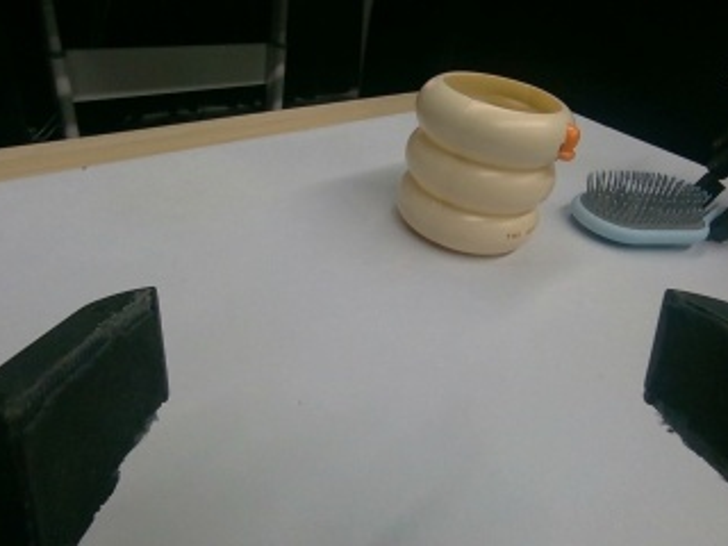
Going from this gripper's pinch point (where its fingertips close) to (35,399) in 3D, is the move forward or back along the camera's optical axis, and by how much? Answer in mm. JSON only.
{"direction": "back", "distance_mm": 58}

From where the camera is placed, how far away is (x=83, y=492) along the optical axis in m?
0.06

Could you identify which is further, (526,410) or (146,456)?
(526,410)

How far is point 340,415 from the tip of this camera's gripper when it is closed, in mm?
119

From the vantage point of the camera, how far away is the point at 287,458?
0.20 m

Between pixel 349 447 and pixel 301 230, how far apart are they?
0.17 metres

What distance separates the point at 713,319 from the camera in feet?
0.26

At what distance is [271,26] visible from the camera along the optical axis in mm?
1712

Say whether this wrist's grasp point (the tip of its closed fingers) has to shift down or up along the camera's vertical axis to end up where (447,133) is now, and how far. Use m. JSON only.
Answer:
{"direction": "up", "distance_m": 0.091}

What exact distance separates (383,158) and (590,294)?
21.6 centimetres

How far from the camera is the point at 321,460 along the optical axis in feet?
0.65

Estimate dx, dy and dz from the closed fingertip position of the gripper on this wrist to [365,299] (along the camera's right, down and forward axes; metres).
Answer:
(-0.009, 0.008, 0.171)

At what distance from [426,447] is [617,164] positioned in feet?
1.49

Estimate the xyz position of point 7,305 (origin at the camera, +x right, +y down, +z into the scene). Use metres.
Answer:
(-0.169, 0.016, 0.232)

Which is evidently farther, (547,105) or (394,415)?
(547,105)

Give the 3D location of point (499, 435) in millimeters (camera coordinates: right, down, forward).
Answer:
(61, 74, 224)

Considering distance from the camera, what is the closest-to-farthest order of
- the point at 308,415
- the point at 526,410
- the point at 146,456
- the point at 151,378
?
the point at 151,378 → the point at 146,456 → the point at 308,415 → the point at 526,410

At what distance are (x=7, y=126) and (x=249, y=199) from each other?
1.20 m

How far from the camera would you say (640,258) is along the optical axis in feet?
1.25

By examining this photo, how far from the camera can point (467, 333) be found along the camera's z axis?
0.28 meters

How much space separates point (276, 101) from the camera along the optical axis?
72.65 inches

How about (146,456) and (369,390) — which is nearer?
(146,456)

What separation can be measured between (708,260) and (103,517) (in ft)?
1.46

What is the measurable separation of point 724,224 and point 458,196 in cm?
26.7

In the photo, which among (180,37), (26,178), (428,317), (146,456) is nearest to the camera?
(146,456)

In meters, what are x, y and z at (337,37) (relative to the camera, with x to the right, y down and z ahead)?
(-0.123, -1.100, 2.300)

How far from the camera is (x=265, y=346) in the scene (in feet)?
0.79
